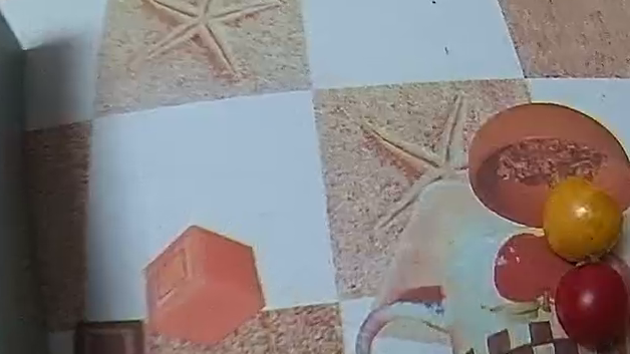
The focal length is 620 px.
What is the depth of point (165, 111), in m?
0.172
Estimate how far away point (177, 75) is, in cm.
17.6
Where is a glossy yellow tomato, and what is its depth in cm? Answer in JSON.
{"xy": [582, 217], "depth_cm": 15.1}
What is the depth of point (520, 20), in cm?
19.3
